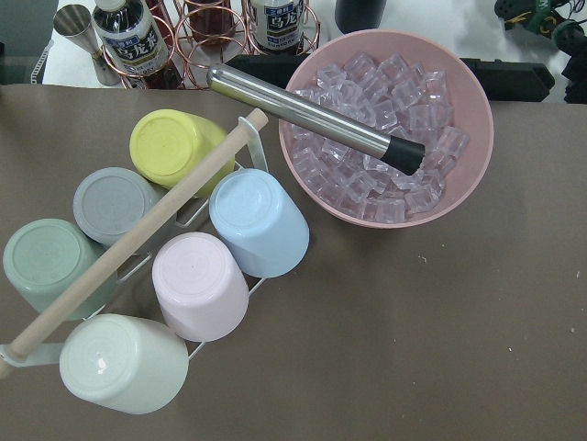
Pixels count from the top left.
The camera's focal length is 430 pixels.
Q: Quick one: depth of the ice bowl seen at (470, 110)? Roughly is fine.
A: 42 centimetres
Q: Depth estimate for the surface at (493, 220), please. Roughly is fine.
A: 47 centimetres
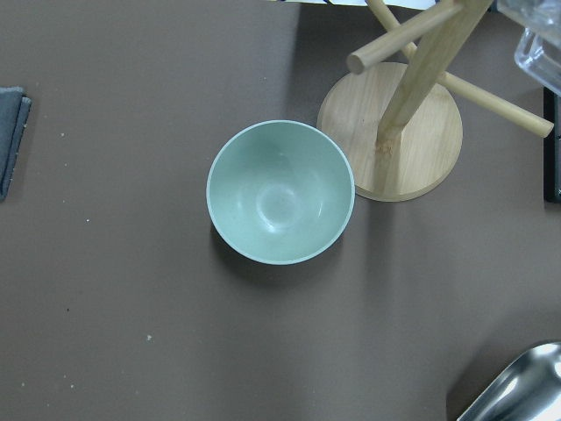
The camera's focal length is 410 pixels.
Q: Quick one: depth of the wooden stand seen at (395, 131)? Roughly is fine.
A: 39 centimetres
Q: Depth estimate for the surface at (324, 17), please. Roughly is fine.
A: 46 centimetres
